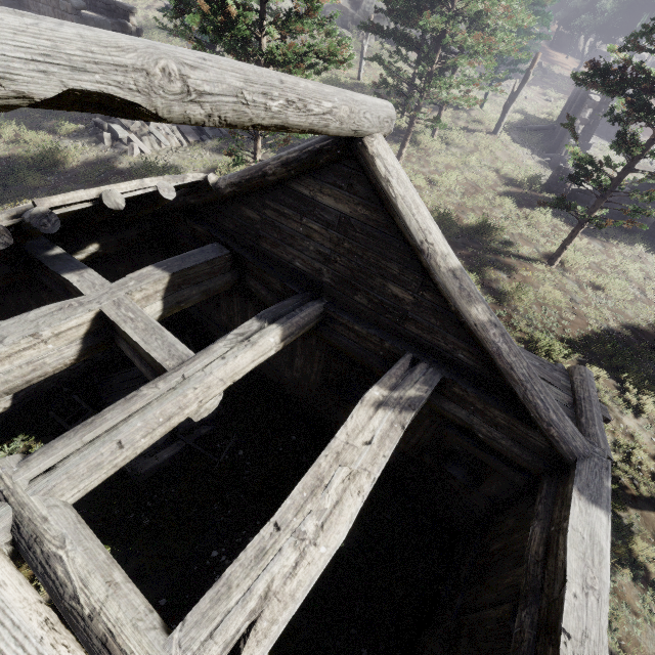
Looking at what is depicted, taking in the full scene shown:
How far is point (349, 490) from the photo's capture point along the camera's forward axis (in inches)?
129

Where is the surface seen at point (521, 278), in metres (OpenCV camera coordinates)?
(8.34, -2.09, 14.09)

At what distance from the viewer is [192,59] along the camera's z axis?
2.20 m

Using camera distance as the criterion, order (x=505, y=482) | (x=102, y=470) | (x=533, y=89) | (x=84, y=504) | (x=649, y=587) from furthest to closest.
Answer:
(x=533, y=89)
(x=649, y=587)
(x=84, y=504)
(x=505, y=482)
(x=102, y=470)

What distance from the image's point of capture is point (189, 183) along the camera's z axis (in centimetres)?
564

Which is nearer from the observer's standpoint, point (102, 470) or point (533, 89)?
point (102, 470)

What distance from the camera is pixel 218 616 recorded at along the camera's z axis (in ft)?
8.11

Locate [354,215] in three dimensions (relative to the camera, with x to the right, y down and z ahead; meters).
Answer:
(0.39, -1.60, 4.67)

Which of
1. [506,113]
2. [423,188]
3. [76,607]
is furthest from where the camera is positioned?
[506,113]

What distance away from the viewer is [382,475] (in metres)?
7.45

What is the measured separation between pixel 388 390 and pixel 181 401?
252cm

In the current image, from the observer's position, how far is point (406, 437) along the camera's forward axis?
6426mm

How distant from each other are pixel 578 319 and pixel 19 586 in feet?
52.9

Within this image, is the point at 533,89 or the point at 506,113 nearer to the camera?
the point at 506,113

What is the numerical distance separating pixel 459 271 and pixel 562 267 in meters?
14.7

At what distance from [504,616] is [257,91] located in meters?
5.67

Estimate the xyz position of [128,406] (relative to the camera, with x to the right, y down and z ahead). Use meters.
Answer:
(-2.14, 0.85, 3.53)

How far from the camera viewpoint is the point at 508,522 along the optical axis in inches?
204

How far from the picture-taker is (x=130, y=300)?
15.3 feet

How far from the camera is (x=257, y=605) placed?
8.38ft

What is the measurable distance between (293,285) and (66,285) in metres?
3.48

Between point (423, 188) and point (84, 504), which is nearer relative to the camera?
point (84, 504)

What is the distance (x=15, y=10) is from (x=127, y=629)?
3.76 meters
